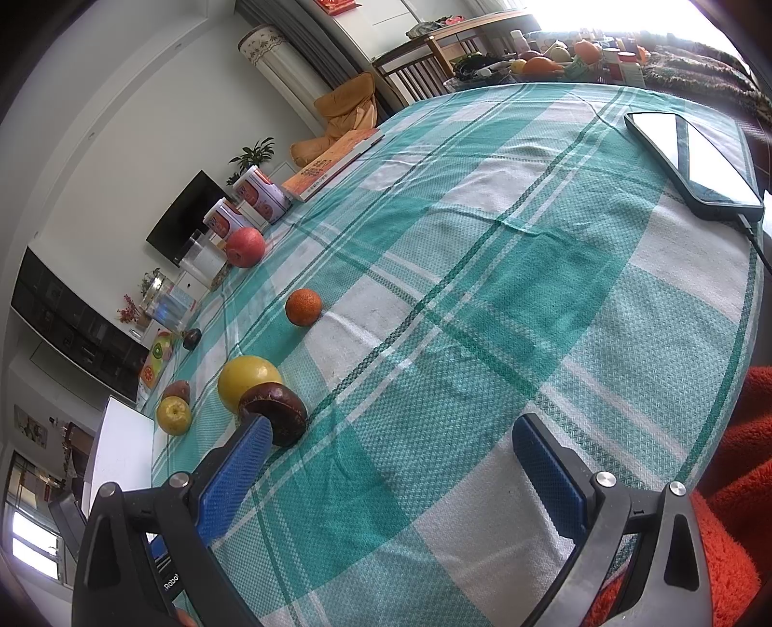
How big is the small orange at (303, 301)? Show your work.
Real size ≈ 3.1 cm
Endpoints: (303, 288), (303, 326)
Size in the image = 326 - 288 = 38 px
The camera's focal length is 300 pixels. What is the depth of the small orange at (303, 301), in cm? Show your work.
Depth = focal length × real size / size in the image = 300 × 3.1 / 38 = 24.5 cm
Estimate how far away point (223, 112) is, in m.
1.87
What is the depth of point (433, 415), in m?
0.14
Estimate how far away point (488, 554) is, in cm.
8.8
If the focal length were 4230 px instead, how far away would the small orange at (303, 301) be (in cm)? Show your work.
Depth = focal length × real size / size in the image = 4230 × 3.1 / 38 = 345.1 cm
